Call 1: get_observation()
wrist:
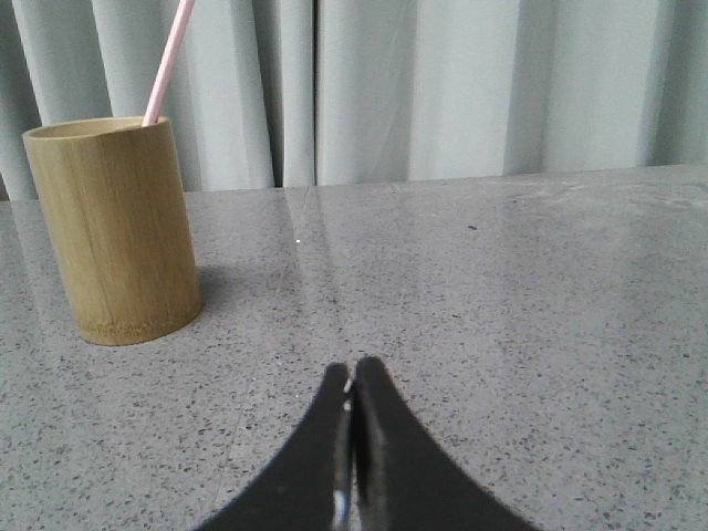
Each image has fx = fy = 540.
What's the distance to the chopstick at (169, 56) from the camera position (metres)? 0.356 m
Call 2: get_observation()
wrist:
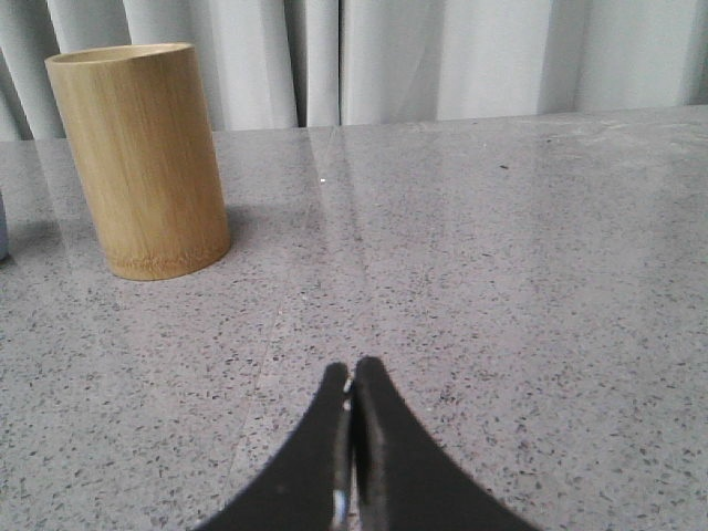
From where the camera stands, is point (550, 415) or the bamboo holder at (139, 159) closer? point (550, 415)
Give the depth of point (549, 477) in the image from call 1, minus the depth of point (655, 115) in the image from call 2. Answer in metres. -0.391 m
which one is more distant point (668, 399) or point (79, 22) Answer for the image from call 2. point (79, 22)
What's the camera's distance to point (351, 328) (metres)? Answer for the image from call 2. 0.278 m
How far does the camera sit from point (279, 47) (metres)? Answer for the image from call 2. 0.633 m
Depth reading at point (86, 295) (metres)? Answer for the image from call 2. 0.324 m
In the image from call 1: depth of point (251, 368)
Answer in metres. 0.306 m
